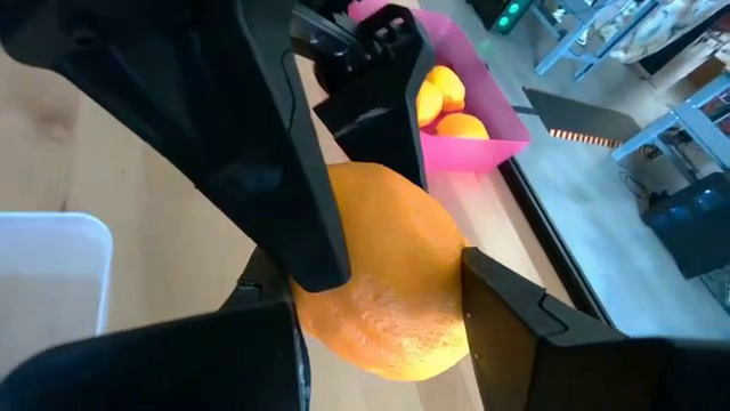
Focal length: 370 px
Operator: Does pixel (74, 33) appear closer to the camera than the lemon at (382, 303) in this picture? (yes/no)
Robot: yes
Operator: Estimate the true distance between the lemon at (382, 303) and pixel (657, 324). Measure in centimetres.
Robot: 239.5 cm
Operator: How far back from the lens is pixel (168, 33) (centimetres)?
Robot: 6.7 cm
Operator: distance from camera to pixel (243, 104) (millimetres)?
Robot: 73 mm
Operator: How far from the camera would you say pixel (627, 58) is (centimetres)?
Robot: 396.7 cm
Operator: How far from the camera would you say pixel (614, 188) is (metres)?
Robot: 2.529 m
